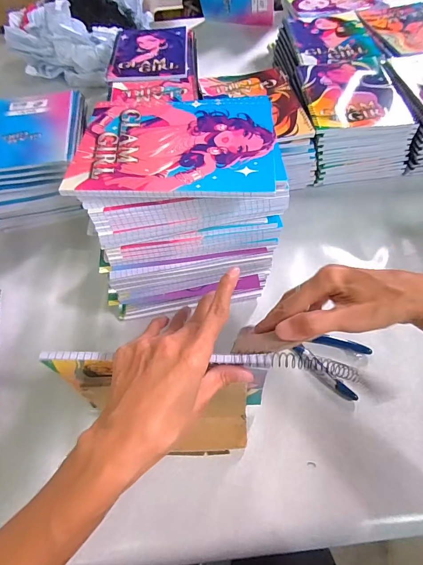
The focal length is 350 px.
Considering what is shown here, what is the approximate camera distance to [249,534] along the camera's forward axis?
13.84 inches

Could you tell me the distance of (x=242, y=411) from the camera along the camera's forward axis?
1.324ft

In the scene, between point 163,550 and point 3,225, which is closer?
point 163,550

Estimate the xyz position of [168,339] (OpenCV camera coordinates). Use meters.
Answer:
(-0.032, 0.042, 0.263)

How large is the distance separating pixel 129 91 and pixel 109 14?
0.40 meters

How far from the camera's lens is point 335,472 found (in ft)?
1.24

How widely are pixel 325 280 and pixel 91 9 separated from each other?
91.5cm

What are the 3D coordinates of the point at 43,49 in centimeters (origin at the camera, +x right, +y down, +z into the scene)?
(-39.1, -54.2, 81.8)

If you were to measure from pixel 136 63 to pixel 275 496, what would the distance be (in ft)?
2.45

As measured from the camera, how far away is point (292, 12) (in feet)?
2.70

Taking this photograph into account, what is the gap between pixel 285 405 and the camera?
1.359ft

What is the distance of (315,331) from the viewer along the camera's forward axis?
269 mm

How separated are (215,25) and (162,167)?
947 millimetres

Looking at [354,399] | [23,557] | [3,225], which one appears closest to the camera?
[23,557]

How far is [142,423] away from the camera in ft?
0.77

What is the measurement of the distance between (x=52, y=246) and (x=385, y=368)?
52.8cm

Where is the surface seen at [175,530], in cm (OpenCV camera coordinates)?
(-3.6, 24.8, 35.3)

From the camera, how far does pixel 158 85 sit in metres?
0.63

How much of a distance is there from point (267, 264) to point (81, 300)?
0.895ft

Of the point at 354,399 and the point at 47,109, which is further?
the point at 47,109

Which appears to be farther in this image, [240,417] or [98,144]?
[240,417]

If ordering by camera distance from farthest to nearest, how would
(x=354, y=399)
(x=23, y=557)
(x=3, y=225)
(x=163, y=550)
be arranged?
(x=3, y=225), (x=354, y=399), (x=163, y=550), (x=23, y=557)

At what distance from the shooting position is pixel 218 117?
37.4cm
